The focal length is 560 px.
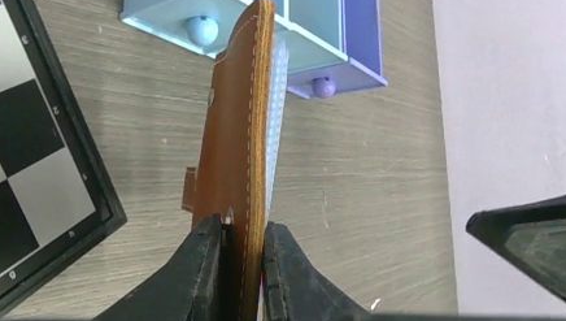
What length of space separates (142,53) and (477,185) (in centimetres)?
62.6

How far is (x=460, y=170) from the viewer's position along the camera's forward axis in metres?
0.849

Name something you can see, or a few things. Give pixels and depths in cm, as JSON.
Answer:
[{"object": "holder", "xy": [244, 121], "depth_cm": 12.3}]

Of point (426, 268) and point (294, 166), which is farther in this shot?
point (426, 268)

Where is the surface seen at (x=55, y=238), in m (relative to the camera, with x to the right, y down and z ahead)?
(-0.107, 0.037, 0.256)

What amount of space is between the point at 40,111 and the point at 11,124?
0.017 meters

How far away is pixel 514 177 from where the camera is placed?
810 mm

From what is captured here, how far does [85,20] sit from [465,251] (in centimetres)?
68.4

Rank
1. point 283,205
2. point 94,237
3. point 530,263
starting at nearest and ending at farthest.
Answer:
point 94,237
point 530,263
point 283,205

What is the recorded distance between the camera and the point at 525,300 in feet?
2.621

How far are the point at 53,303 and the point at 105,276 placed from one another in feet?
0.113

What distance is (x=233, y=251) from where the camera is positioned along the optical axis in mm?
124

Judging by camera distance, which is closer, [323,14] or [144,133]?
[144,133]

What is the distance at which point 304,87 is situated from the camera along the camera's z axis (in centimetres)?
48.1

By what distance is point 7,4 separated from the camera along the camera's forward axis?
0.810ft

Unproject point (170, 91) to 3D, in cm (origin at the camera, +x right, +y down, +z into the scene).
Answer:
(-7.4, -4.5, 36.3)

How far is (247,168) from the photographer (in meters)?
0.121

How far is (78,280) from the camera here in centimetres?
28.9
